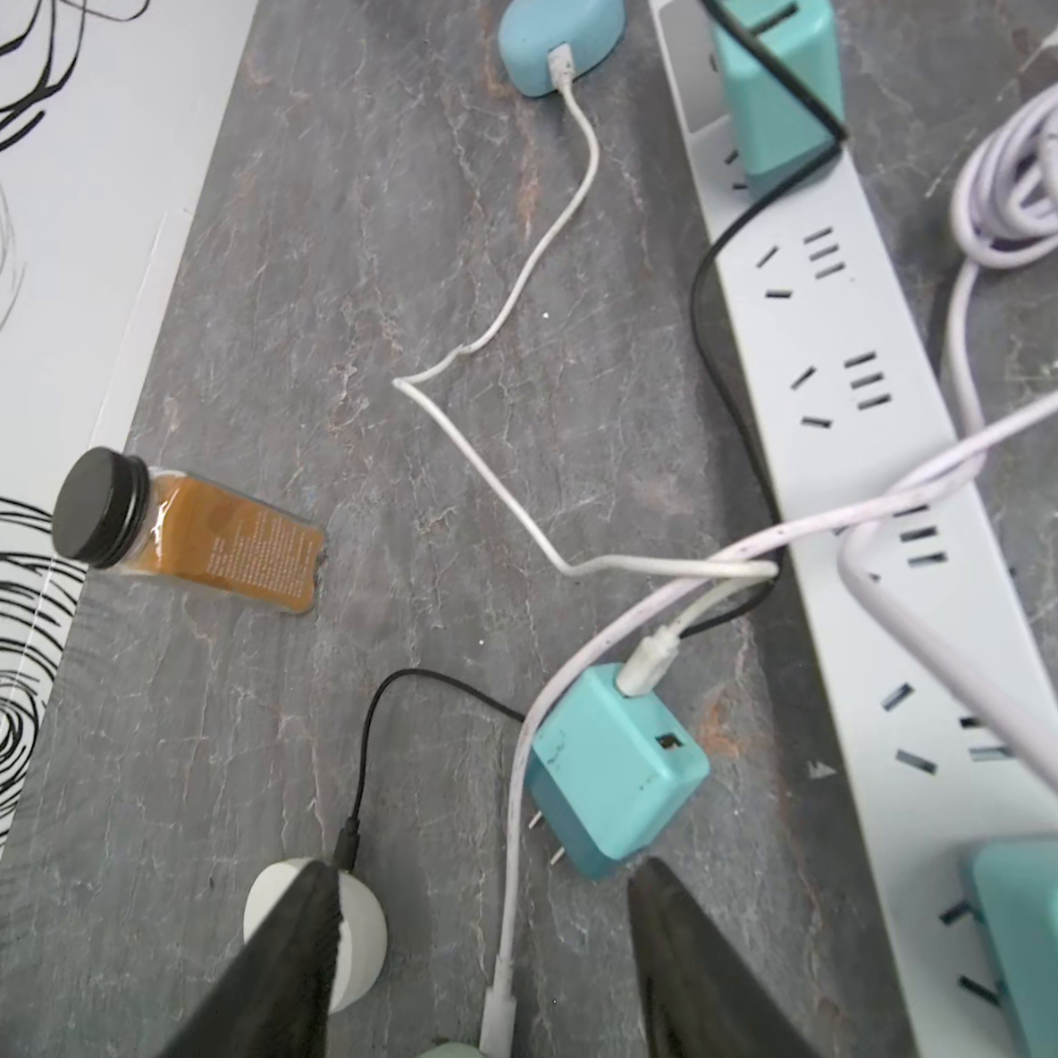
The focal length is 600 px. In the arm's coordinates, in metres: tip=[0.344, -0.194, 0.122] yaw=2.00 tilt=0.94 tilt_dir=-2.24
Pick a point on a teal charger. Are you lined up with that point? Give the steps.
Teal charger: at (616, 761)
Spot straight below the gripper: (651, 817)
Gap right in the image: about -0.009 m
Gap up in the image: about 0.014 m
Image right, in the arm's axes = (cos(yaw), sin(yaw)) = (cos(2.00), sin(2.00)) = (-0.416, 0.909)
Image up, in the arm's axes = (-sin(yaw), cos(yaw)) = (-0.909, -0.416)
Move = gap right * image right + gap up * image up = -0.009 * (-0.416, 0.909) + 0.014 * (-0.909, -0.416) = (-0.009, -0.014) m
Goal = tip + move = (0.344, -0.194) + (-0.009, -0.014) = (0.335, -0.208) m
Distance to move = sqrt((-0.009)^2 + (-0.014)^2) = 0.017 m
Lined up (within 0.02 m)? 0.017 < 0.02, so yes
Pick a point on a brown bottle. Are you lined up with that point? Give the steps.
Brown bottle: at (139, 519)
Spot straight below the gripper: (651, 817)
Gap right in the image: about -0.165 m
Gap up in the image: about 0.094 m
Image right, in the arm's axes = (cos(yaw), sin(yaw)) = (cos(2.00), sin(2.00)) = (-0.416, 0.909)
Image up, in the arm's axes = (-sin(yaw), cos(yaw)) = (-0.909, -0.416)
Move = gap right * image right + gap up * image up = -0.165 * (-0.416, 0.909) + 0.094 * (-0.909, -0.416) = (-0.017, -0.189) m
Goal = tip + move = (0.344, -0.194) + (-0.017, -0.189) = (0.327, -0.383) m
Distance to move = sqrt((-0.017)^2 + (-0.189)^2) = 0.190 m
Lined up (within 0.02 m)? 0.190 >= 0.02, so no
